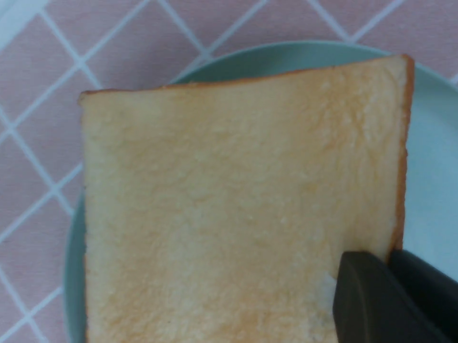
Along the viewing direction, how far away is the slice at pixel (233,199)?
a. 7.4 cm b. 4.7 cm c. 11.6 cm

c

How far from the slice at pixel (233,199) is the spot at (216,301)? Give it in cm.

2.8 cm

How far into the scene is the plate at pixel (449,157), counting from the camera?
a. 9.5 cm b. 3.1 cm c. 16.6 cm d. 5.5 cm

c

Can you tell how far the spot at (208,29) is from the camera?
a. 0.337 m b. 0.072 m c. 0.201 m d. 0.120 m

c

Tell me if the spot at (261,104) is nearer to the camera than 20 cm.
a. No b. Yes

b

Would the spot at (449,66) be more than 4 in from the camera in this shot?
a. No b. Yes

b

